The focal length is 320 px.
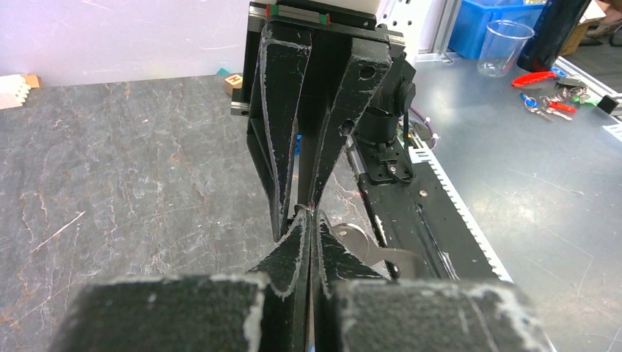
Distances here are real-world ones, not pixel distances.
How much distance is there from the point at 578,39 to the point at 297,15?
11.799 ft

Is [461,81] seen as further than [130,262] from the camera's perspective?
Yes

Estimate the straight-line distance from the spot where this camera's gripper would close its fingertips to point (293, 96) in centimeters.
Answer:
5.8

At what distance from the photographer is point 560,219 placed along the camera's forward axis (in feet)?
1.369

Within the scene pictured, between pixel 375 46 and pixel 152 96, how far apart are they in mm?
580

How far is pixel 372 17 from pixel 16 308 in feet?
1.425

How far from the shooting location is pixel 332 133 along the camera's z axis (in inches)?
6.77

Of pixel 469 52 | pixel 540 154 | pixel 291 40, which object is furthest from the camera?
pixel 469 52

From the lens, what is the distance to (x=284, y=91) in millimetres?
151

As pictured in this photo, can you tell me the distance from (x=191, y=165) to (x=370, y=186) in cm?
26.8

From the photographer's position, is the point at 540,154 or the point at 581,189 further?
the point at 540,154

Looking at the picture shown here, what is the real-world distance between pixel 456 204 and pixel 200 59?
1.932 ft

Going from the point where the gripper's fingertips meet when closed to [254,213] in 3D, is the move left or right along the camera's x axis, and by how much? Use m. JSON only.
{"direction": "left", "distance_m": 0.079}

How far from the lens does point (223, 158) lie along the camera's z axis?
490mm

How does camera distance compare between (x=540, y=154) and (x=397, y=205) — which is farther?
(x=540, y=154)

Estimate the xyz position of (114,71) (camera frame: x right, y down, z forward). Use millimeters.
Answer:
(-430, -226, 672)

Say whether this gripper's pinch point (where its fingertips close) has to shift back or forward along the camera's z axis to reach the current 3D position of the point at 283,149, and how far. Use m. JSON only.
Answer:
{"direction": "forward", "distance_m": 0.021}

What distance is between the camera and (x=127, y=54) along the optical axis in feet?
2.143

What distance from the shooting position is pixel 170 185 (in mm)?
448

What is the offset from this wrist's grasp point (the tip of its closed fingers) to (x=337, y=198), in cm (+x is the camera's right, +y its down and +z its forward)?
(3.2, 1.1, 29.0)

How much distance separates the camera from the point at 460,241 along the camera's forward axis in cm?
39.0

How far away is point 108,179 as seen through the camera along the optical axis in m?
0.453

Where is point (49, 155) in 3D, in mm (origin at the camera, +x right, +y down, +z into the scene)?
(-413, -34, 487)

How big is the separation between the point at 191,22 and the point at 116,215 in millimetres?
422

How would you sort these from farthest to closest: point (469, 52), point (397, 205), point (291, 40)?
1. point (469, 52)
2. point (397, 205)
3. point (291, 40)

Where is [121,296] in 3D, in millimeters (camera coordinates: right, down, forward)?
(-20, 12, 32)

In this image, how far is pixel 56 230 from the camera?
1.287 feet
